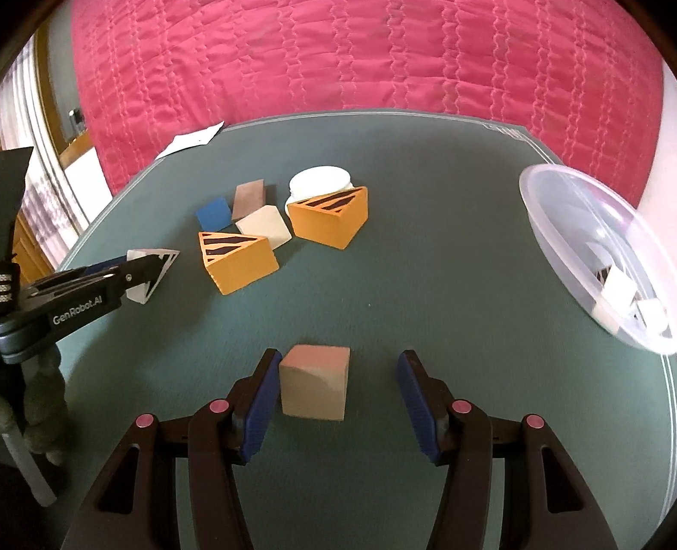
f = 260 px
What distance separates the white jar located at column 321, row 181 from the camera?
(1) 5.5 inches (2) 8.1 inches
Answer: 2
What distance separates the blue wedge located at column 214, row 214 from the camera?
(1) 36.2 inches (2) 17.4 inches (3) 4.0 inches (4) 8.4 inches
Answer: 4
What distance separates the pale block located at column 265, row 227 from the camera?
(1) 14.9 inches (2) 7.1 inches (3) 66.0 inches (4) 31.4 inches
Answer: 2
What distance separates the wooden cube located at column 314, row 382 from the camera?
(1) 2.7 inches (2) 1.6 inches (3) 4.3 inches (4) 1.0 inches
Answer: 3
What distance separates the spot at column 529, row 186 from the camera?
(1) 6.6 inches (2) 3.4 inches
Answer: 1
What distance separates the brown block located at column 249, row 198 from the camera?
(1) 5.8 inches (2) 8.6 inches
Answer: 2
